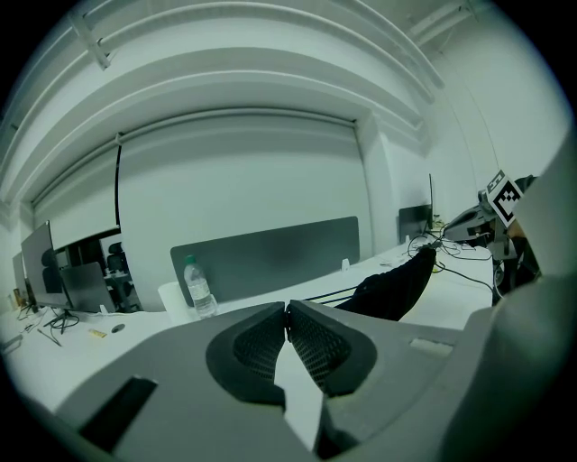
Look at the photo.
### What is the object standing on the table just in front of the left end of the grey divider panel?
It is a clear plastic bottle with a green cap.

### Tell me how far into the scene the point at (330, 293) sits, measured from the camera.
46.0 centimeters, roughly.

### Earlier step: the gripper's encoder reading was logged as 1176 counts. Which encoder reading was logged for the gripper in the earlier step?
The logged encoder reading was 1176 counts.

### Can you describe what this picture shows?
A wide-angle view past dark gripper fingers shows a white room with long white tables holding a bottle, a black cloth-like item, monitors and cables, with a grey divider panel and pale window blinds behind them.

